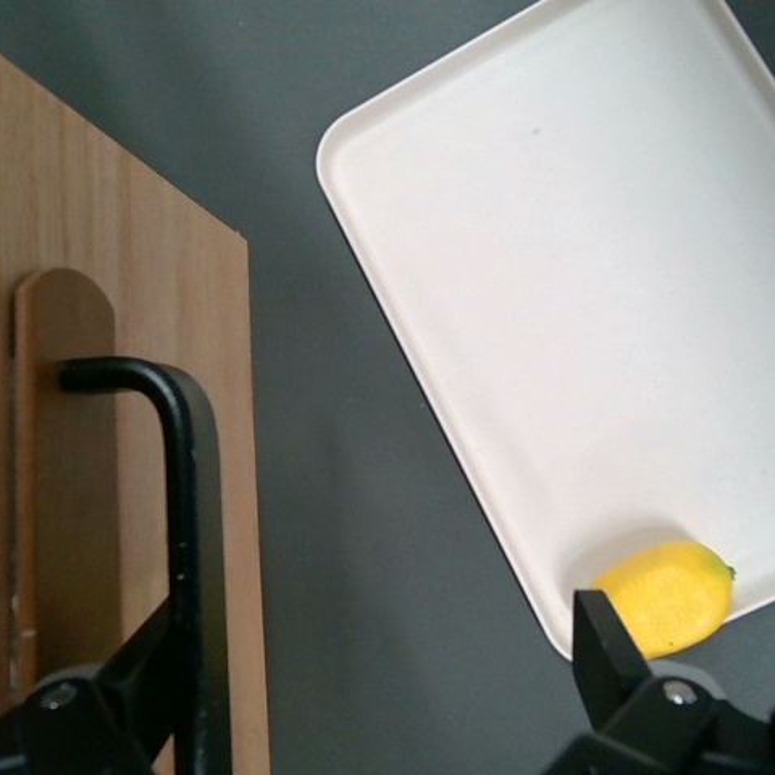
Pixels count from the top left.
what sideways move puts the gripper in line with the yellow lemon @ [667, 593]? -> Right 137 mm
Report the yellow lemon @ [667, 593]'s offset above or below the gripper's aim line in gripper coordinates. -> Down 75 mm
